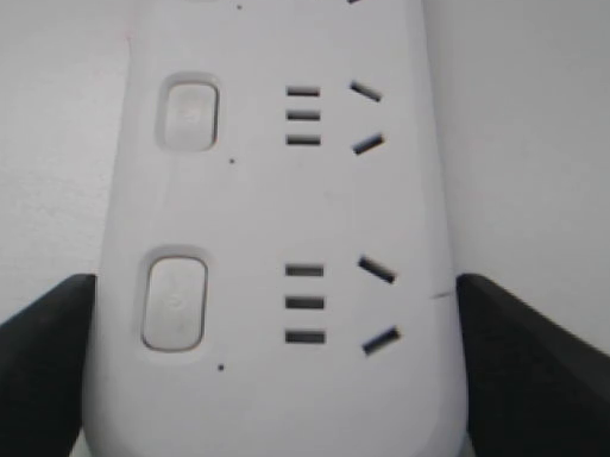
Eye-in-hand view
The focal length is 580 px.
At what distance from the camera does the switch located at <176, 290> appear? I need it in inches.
4.4 in
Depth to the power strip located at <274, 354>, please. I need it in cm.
10.7 cm
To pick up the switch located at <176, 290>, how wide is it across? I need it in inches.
0.4 in
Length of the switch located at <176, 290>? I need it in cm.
1.7 cm
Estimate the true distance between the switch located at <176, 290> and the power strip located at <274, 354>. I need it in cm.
2.2 cm
